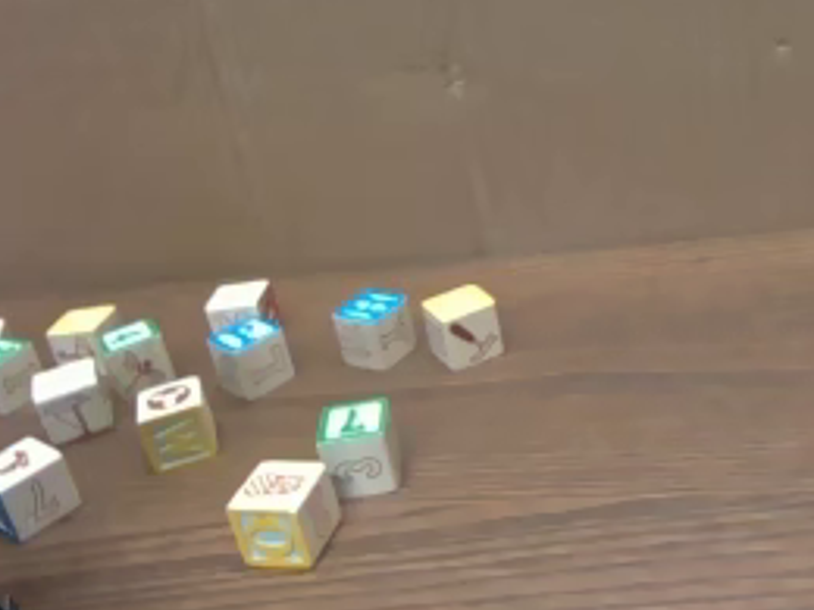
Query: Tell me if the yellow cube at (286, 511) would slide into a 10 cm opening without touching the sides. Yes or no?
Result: yes
